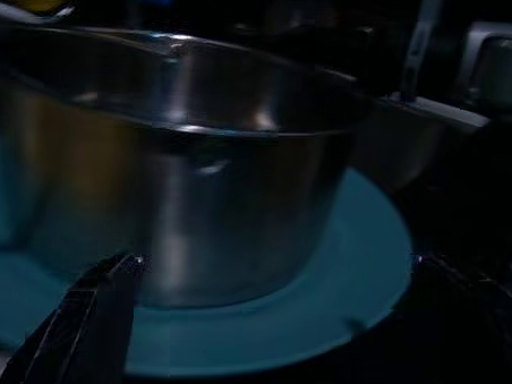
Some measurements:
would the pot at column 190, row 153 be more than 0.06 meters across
yes

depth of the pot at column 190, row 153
0.136 meters

